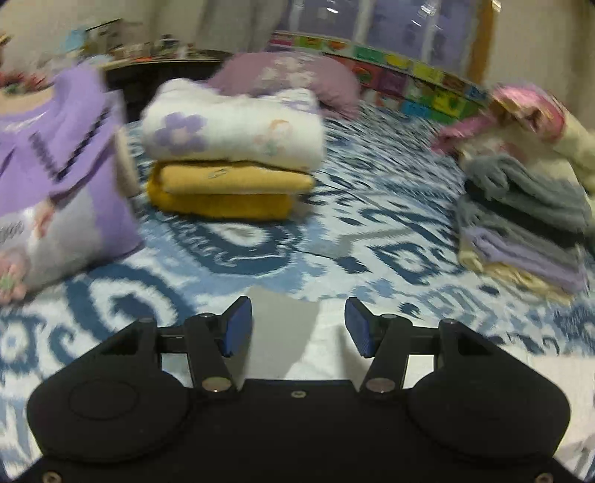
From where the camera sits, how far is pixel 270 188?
0.287 metres

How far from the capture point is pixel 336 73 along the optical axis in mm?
1035

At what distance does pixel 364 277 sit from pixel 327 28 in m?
1.572

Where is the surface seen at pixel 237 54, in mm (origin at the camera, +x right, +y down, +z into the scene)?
(-279, -844, 1038)

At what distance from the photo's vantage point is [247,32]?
124.7 cm

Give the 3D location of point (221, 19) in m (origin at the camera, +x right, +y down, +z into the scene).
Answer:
(-0.454, -1.295, 1.196)

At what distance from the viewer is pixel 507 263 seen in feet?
0.996

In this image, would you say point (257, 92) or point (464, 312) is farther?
point (257, 92)

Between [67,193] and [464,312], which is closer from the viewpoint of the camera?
[67,193]

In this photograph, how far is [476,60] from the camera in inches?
43.87

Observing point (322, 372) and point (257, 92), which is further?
point (257, 92)

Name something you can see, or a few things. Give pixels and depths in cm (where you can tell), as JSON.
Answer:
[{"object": "purple pillow", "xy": [285, 77], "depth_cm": 92.5}, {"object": "purple printed garment", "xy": [63, 175]}]

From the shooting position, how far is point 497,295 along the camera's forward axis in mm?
292

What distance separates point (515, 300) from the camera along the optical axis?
0.947 ft

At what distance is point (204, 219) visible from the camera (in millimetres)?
315

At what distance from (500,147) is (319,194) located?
657 mm

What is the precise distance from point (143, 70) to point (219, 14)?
0.578 metres

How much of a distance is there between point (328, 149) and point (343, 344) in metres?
0.552
